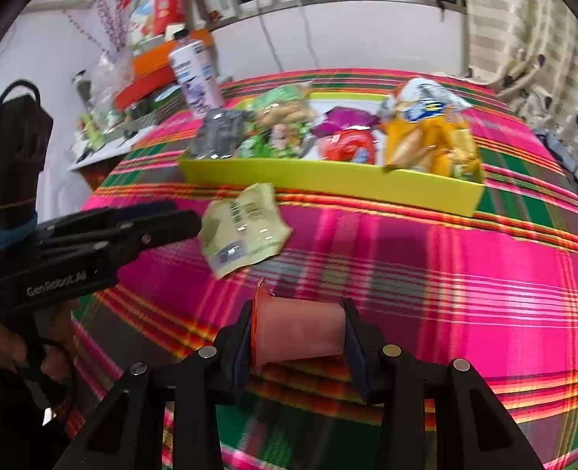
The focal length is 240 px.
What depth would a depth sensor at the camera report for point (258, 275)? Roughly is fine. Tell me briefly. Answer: It's roughly 16 cm from the lens.
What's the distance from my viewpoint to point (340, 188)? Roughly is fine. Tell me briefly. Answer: About 18 cm.
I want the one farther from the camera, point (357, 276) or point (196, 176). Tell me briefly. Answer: Point (196, 176).
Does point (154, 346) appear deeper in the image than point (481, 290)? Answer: yes
